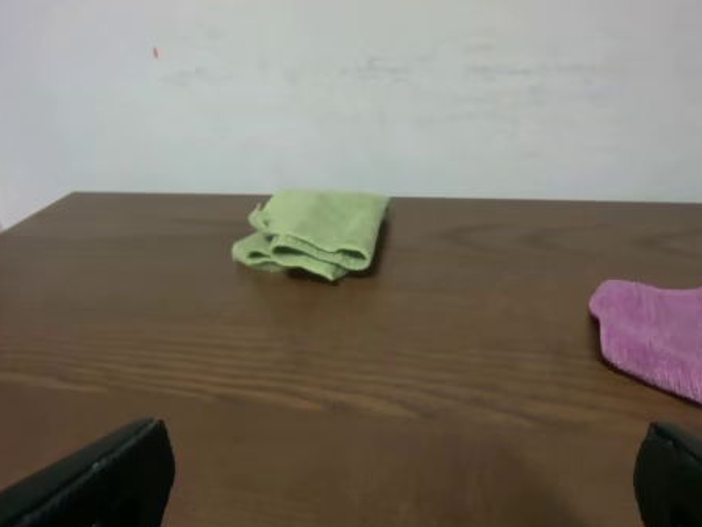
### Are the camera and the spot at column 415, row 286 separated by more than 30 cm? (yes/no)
Yes.

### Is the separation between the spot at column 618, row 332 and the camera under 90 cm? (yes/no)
Yes.

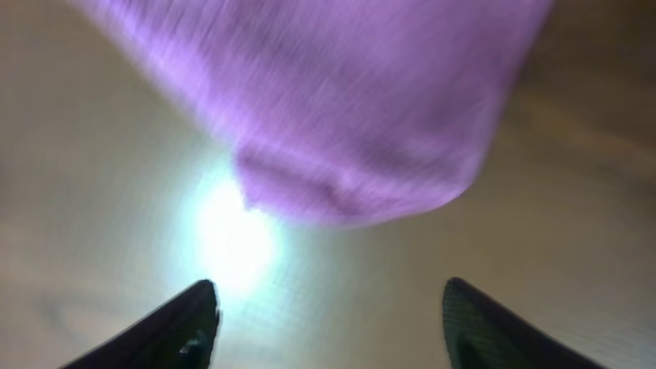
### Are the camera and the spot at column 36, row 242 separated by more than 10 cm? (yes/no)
Yes.

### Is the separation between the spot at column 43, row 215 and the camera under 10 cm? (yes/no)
No.

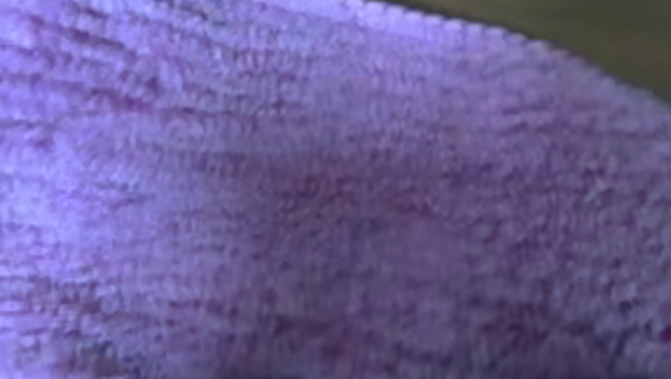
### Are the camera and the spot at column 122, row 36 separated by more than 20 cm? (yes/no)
No.

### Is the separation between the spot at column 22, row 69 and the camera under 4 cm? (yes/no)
No.

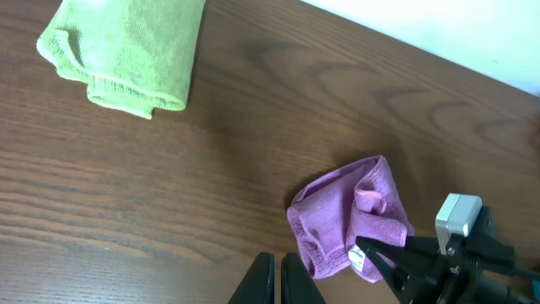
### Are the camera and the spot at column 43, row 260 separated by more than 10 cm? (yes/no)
Yes.

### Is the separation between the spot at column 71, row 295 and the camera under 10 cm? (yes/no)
No.

